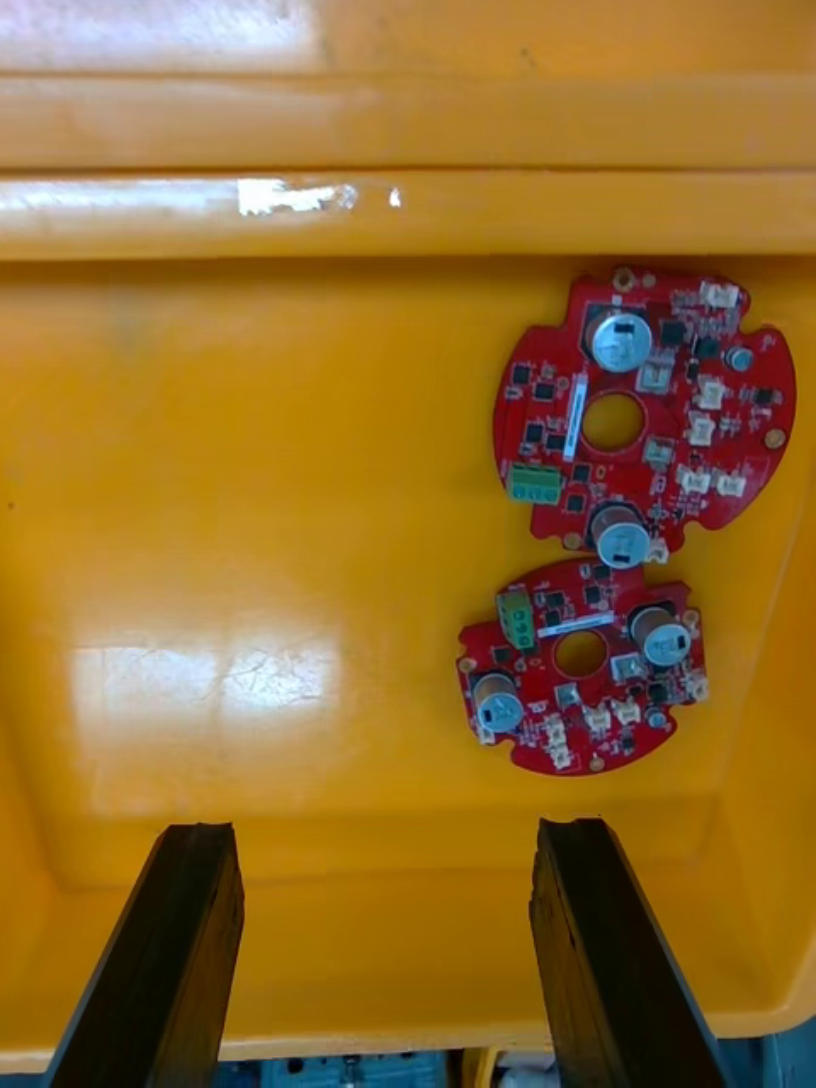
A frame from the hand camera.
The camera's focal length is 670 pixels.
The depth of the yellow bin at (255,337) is 20 centimetres.
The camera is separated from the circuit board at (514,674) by 25 centimetres.
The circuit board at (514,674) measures 9 centimetres across.
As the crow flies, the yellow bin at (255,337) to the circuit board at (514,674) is 15 centimetres.
